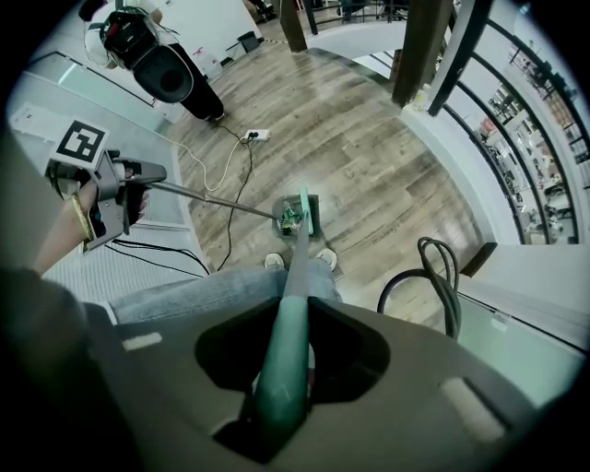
the spot at pixel (366, 258) depth value (millimeters): 690
pixel of the dustpan: (298, 214)
more remote of the spot at pixel (331, 182) and the spot at pixel (253, 150): spot at pixel (253, 150)
